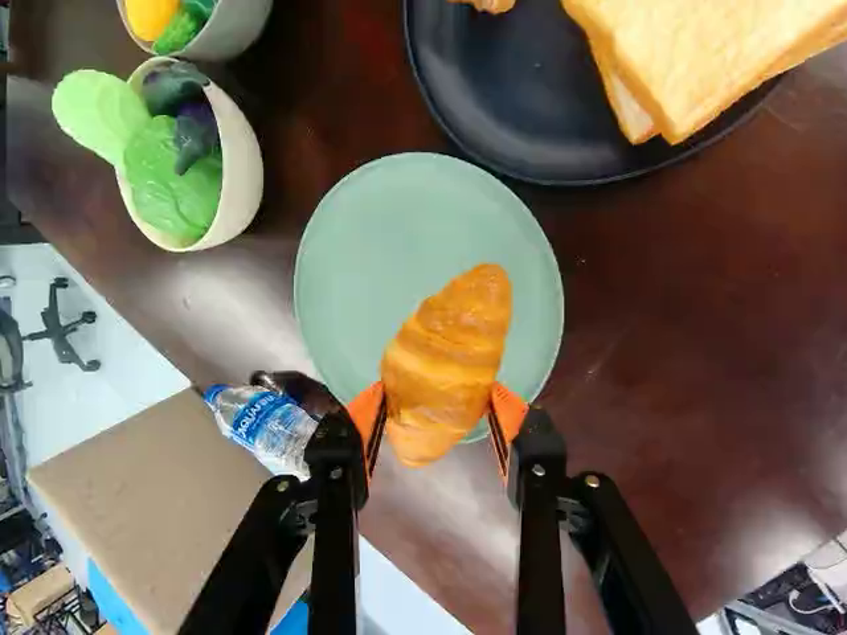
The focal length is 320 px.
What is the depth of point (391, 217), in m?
0.275
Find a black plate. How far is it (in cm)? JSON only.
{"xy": [523, 147], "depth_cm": 22.7}
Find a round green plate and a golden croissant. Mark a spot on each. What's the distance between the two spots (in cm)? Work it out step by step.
Round green plate: at (359, 265), depth ≈ 29.9 cm
Golden croissant: at (450, 359), depth ≈ 16.0 cm
Gap in the image plane ≈ 11.0 cm
Depth gap = 29.9 - 16.0 = 13.9 cm
Distance = √(gap in the image plane² + depth gap²) = √(11.0² + 13.9²) = 17.7 cm
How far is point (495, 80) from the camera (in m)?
0.227
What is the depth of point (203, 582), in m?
0.504
